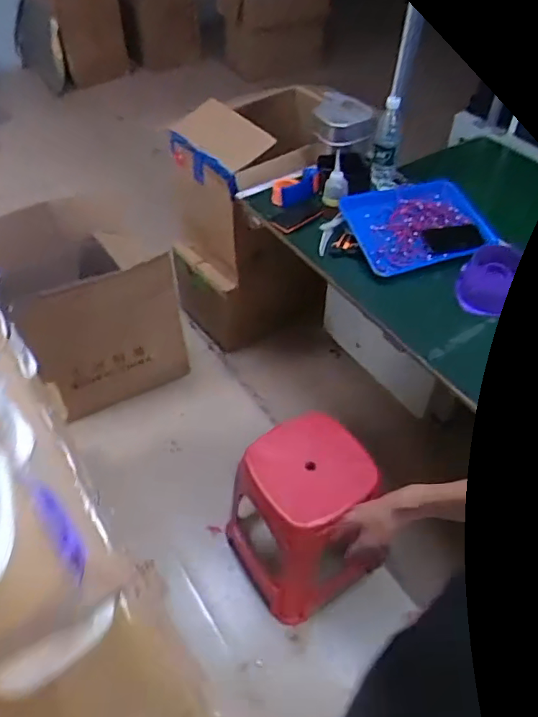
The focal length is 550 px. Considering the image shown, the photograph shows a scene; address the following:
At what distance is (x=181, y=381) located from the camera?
1.842 meters

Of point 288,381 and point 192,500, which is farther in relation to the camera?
point 288,381

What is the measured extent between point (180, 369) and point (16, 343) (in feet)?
2.617

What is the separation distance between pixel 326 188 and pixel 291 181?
0.115 m

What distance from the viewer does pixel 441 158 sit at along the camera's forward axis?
1.588m

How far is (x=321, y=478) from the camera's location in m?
1.219

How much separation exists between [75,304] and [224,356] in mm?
570

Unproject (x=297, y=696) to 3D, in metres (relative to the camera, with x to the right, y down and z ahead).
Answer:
(0.066, 0.782, 1.265)

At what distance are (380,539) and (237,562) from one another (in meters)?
0.913

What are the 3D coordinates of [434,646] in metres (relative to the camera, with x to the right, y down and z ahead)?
(0.190, 0.330, 0.627)

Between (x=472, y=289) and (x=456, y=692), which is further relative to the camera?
(x=472, y=289)

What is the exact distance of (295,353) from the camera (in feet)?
6.624

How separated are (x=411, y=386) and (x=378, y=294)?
501mm

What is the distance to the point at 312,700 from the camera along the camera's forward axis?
4.130 ft

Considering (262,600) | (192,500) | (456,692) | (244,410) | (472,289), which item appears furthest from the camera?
(244,410)

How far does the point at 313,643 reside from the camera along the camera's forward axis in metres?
1.381

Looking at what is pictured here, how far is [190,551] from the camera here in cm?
150.7

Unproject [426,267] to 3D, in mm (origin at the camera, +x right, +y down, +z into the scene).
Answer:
(348, -200, 1206)

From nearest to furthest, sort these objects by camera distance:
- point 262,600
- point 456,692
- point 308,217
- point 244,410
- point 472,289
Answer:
point 456,692, point 472,289, point 308,217, point 262,600, point 244,410

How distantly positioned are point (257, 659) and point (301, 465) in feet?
1.694

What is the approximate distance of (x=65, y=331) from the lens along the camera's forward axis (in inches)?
59.98

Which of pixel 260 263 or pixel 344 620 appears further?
pixel 260 263

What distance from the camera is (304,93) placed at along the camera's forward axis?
5.658 feet
